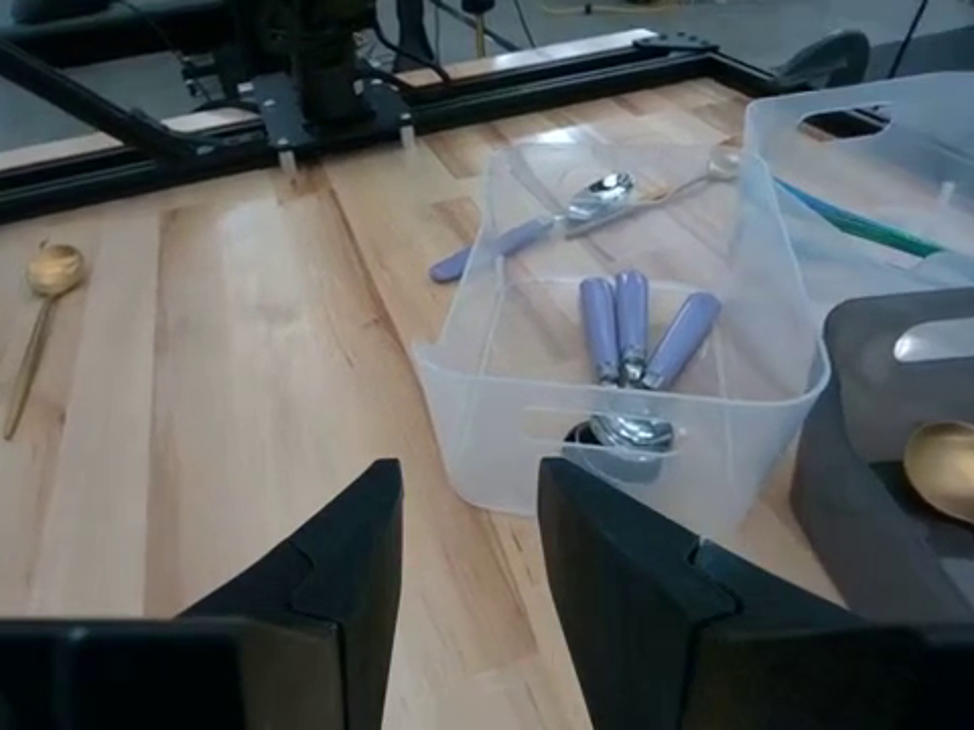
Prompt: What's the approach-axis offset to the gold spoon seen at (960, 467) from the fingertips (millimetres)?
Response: 127

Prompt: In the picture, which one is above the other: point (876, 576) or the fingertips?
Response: the fingertips

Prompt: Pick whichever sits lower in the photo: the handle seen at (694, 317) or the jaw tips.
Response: the jaw tips

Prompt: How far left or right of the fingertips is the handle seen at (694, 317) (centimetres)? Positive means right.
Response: 13.5

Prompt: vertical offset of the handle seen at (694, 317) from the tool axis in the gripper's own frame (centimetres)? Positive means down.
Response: 4.1

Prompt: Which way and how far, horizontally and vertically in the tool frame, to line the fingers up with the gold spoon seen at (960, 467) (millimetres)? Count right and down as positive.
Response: [200, 69]

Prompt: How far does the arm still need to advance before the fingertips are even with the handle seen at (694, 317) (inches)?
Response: 9.4

